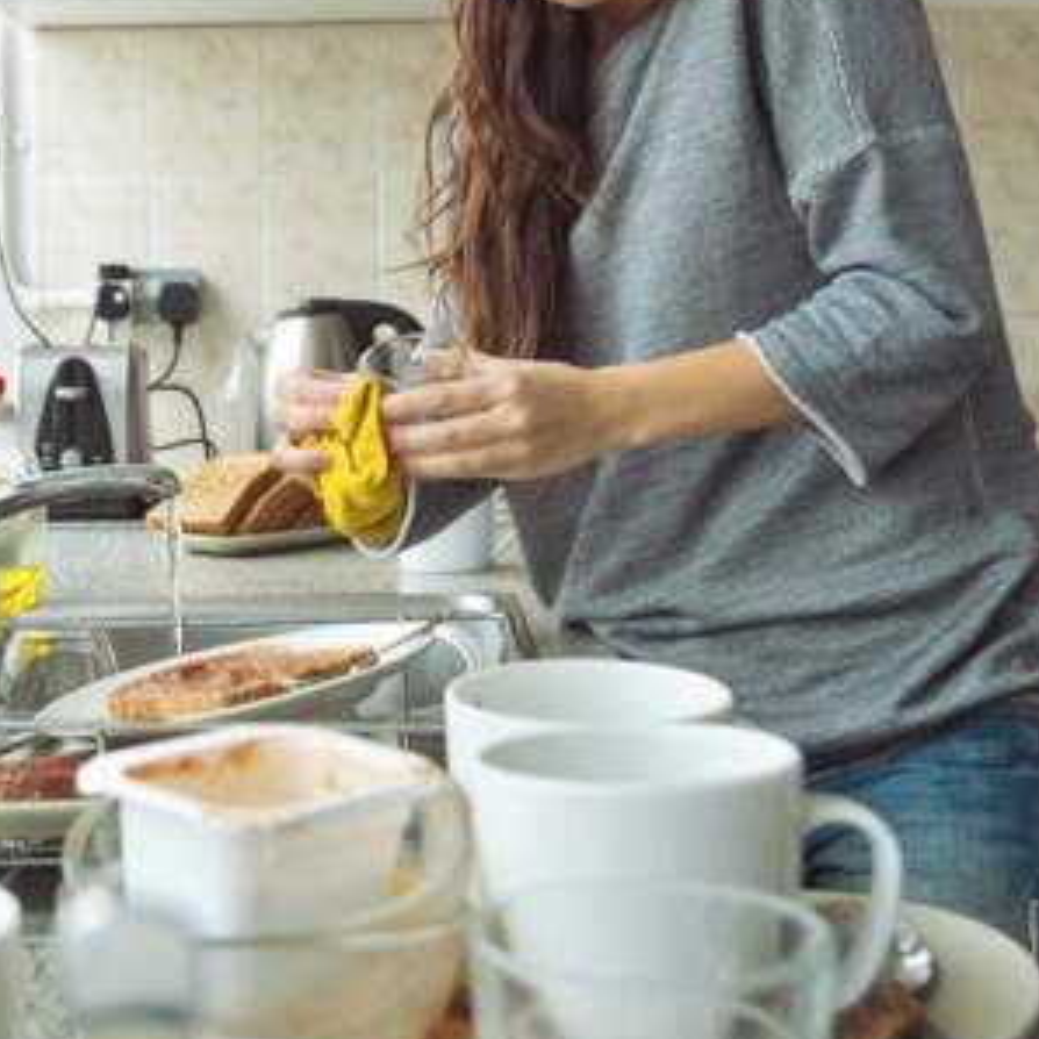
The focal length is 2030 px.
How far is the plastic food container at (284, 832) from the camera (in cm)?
46.0
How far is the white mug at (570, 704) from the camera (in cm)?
61.8
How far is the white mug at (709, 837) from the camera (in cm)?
48.5
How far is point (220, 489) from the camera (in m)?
1.849
